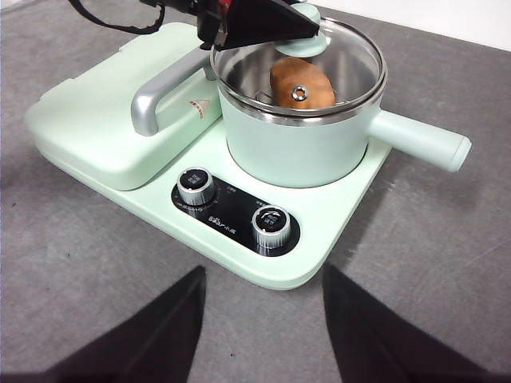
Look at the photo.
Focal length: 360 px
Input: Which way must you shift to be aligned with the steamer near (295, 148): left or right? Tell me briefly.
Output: I'd say right.
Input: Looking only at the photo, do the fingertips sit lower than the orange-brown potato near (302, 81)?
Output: Yes.
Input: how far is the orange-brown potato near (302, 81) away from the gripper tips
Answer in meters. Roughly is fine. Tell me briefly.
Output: roughly 0.24m
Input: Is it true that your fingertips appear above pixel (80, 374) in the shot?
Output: Yes.
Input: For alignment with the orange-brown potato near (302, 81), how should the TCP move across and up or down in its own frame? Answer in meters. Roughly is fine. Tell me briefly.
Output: Move the gripper 0.04m right and 0.05m up.
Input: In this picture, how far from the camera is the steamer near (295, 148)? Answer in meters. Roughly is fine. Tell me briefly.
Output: The camera is 0.31m from the steamer near (295, 148).
